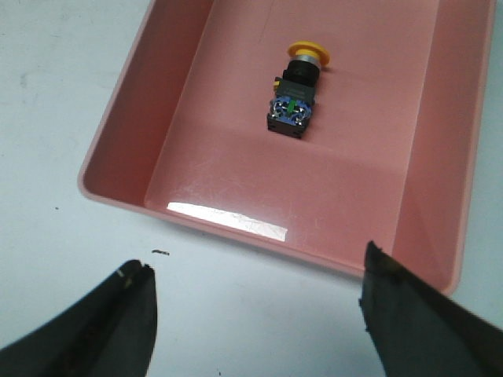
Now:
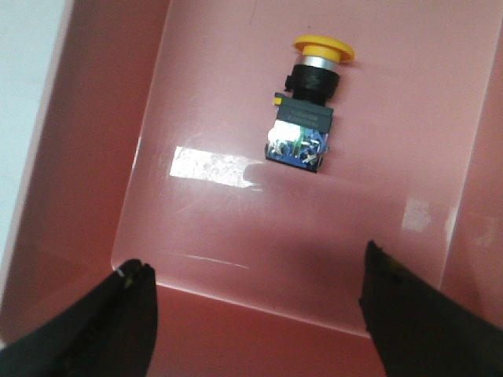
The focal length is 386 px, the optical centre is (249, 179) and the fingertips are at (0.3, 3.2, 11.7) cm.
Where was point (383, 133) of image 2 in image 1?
[351, 116]
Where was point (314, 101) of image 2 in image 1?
[302, 83]
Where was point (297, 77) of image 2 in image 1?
[291, 69]
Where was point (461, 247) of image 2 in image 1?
[411, 198]
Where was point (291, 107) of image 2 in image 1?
[286, 85]
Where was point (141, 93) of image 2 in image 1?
[180, 80]
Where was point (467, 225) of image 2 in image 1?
[414, 183]
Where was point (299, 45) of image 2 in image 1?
[293, 51]
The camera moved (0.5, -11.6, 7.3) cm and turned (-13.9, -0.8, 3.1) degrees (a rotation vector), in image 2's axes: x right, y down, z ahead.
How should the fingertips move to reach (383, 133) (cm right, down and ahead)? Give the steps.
In image 1: (351, 116)
Lens distortion: small
Corrected for the turn = (351, 116) rotated by (13.9, 0.8, -3.1) degrees = (358, 7)
Shift in y = 7 - 133 = -126 px
Pixels from centre = 7 - 179 = -172 px
Depth = (focal length · move down - pixels from centre · move ahead) / shift = (386 · (-11.6) - (-172) · 7.3) / (-126) = (-4477.6 - (-1255.6)) / (-126) = -3222 / (-126) = 25.6 cm
Right of the camera = (x - centre x) · depth / focal length = (383 - 249) · 25.6 / 386 = 8.9 cm
Down from the camera = (y - centre y) · depth / focal length = (133 - 179) · 25.6 / 386 = -3.1 cm
Offset = (right, down, depth) - fingertips = (8.9, -3.1, 25.6) - (0.3, 3.2, 11.7) = (8.6, -6.3, 13.9) cm
If I closed now, would that point be between the fingertips? no
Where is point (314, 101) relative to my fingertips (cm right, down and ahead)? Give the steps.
In image 1: (302, 83)
Lens distortion: small
Corrected for the turn = (302, 83) rotated by (13.9, 0.8, -3.1) degrees = (305, -29)
Shift in y = -29 - 101 = -130 px
Pixels from centre = -29 - 179 = -208 px
Depth = (focal length · move down - pixels from centre · move ahead) / shift = (386 · (-11.6) - (-208) · 7.3) / (-130) = (-4477.6 - (-1518.4)) / (-130) = -2959.2 / (-130) = 22.8 cm
Right of the camera = (x - centre x) · depth / focal length = (314 - 249) · 22.8 / 386 = 3.8 cm
Down from the camera = (y - centre y) · depth / focal length = (101 - 179) · 22.8 / 386 = -4.6 cm
Offset = (right, down, depth) - fingertips = (3.8, -4.6, 22.8) - (0.3, 3.2, 11.7) = (3.5, -7.8, 11.1) cm
If I closed now, would that point be between the fingertips? no
